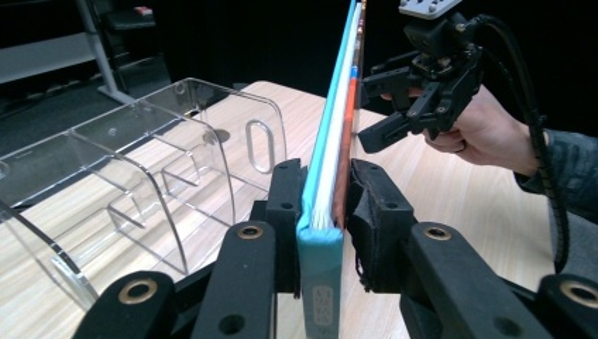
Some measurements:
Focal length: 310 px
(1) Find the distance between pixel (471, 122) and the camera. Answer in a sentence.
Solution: The camera is separated from pixel (471, 122) by 0.271 m.
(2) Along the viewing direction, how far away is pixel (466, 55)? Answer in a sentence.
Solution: The z-distance from the camera to pixel (466, 55) is 0.261 m.
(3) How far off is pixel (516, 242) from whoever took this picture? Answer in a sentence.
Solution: Relative to the camera, pixel (516, 242) sits at a depth of 0.384 m.
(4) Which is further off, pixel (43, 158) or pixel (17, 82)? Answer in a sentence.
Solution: When pixel (43, 158) and pixel (17, 82) are compared by camera distance, the farther is pixel (17, 82).
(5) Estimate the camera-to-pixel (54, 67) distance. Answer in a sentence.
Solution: Pixel (54, 67) lies at roughly 1.669 m from the camera.
